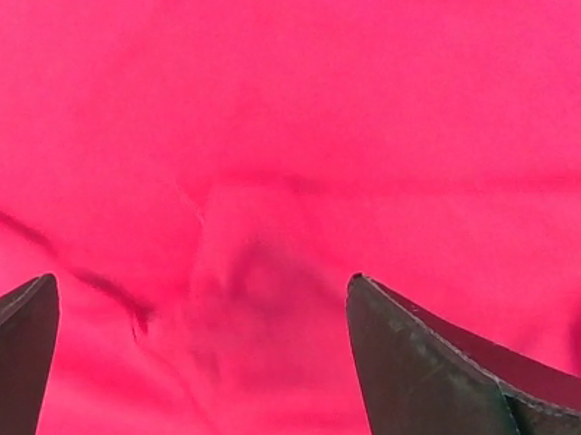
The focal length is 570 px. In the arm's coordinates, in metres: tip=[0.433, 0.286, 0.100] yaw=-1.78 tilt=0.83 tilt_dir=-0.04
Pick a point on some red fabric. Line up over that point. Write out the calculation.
Red fabric: pixel (202, 94)
Going straight down, the gripper lands at: (238, 254)
Offset right in the image ≈ -0.014 m
Offset up in the image ≈ 0.062 m
Image right, in the arm's axes = (cos(yaw), sin(yaw)) = (cos(-1.78), sin(-1.78)) = (-0.208, -0.978)
Image up, in the arm's axes = (-sin(yaw), cos(yaw)) = (0.978, -0.208)
Move = offset right * image right + offset up * image up = -0.014 * (-0.208, -0.978) + 0.062 * (0.978, -0.208) = (0.064, 0.001) m
Target = tip + move = (0.433, 0.286) + (0.064, 0.001) = (0.497, 0.287) m
Distance to move = sqrt(0.064^2 + 0.001^2) = 0.064 m
Lined up already (within 0.02 m)? 0.064 >= 0.02, so no
